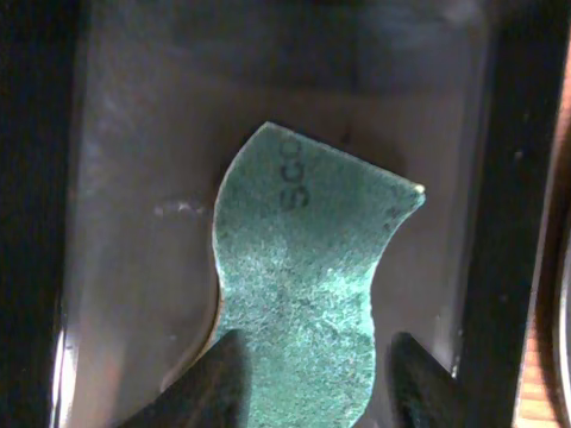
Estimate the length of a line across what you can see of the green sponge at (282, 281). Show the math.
True size ≈ 6.0 cm
Edges: (216, 263), (370, 305)
Size in the image = √((370 − 216)² + (305 − 263)²) = 160 px
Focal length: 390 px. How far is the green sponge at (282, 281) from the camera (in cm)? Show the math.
Distance from the camera = focal length × true size / size in the image = 390 × 6.0 / 160 = 14.6 cm
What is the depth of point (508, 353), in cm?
15.1
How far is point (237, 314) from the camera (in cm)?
14.3
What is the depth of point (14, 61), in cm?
11.6
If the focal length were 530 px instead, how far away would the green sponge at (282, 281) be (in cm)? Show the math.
Distance from the camera = focal length × true size / size in the image = 530 × 6.0 / 160 = 19.9 cm
